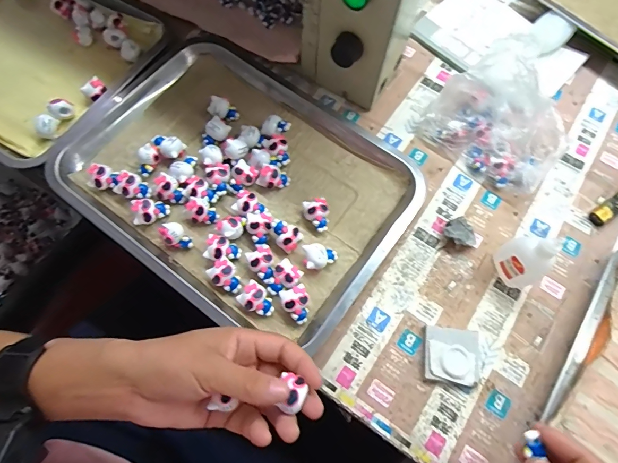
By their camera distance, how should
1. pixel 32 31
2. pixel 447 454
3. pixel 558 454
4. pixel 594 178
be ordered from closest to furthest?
1. pixel 558 454
2. pixel 447 454
3. pixel 594 178
4. pixel 32 31

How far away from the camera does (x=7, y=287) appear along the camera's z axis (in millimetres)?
572

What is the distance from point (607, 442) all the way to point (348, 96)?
44.0 centimetres

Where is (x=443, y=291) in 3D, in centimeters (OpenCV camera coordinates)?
(13.7, 6.1, 38.5)

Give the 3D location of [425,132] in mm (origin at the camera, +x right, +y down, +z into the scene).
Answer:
(139, -118, 448)

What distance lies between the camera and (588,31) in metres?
0.49

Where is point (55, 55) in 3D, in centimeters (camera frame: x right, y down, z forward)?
(-32.8, -22.7, 48.5)

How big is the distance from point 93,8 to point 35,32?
0.290 ft

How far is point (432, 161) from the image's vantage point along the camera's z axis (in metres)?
0.43

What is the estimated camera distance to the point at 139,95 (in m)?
0.44

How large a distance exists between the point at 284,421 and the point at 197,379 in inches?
2.66

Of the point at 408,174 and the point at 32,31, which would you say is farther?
the point at 32,31

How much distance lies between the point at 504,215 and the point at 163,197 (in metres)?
0.37

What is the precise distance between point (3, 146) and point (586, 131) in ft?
2.23

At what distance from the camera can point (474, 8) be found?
20.50 inches

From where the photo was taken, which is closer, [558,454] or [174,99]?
[558,454]

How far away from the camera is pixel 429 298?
0.38 metres

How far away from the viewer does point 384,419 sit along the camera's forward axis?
1.118 ft

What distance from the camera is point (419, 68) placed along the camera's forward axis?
0.49 metres

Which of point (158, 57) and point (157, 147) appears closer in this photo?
point (157, 147)

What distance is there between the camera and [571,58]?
48.9 cm

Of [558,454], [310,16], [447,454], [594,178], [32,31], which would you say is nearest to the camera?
[558,454]

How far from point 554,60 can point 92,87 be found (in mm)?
576
